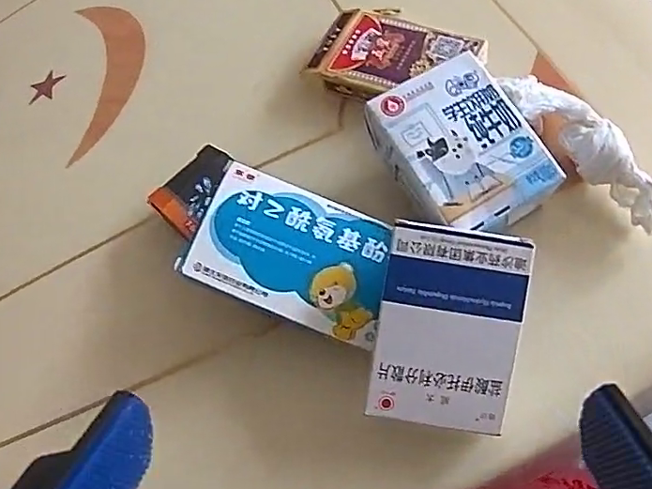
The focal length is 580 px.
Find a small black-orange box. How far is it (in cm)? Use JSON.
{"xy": [189, 192], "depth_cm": 30.9}
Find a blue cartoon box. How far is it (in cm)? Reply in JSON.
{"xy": [287, 263], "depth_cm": 26.5}
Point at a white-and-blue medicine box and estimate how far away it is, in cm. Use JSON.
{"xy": [451, 328], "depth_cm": 23.7}
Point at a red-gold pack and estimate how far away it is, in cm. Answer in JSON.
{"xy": [395, 52], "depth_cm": 34.3}
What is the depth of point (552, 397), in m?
0.259
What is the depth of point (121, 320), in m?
0.313
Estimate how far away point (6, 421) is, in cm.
29.3
